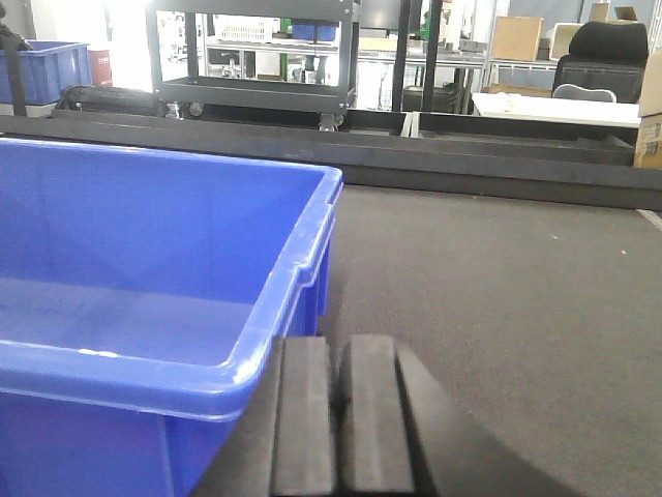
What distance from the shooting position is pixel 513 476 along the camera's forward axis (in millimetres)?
69

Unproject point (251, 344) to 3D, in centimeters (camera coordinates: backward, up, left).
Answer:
(-24.3, -5.3, 3.7)

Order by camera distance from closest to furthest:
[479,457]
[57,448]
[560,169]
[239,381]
[479,457]
[239,381]
[57,448]
[560,169]

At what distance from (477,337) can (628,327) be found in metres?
0.18

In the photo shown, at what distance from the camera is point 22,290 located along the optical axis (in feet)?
1.93

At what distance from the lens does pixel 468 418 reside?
0.281 ft

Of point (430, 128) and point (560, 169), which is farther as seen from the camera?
point (430, 128)

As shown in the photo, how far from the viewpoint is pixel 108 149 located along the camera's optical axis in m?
0.54

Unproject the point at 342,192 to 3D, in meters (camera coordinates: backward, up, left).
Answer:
(-0.990, 0.078, -0.024)

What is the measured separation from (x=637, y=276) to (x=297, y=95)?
1.29m

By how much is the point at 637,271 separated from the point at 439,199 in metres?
0.36

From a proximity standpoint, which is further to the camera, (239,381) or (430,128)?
(430,128)

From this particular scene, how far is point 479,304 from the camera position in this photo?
621 mm

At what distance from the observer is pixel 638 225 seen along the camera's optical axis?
0.91 meters

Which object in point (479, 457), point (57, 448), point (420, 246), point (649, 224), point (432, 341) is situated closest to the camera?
point (479, 457)

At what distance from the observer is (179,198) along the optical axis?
1.811 feet

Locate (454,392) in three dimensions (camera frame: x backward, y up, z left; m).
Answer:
(-0.470, -0.147, -0.113)

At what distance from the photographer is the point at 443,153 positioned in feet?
3.23

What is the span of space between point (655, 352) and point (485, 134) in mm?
1353

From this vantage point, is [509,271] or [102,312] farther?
[509,271]

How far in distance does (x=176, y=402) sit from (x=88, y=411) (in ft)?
0.18

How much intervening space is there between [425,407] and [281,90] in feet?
6.56

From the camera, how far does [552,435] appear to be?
42.9 cm
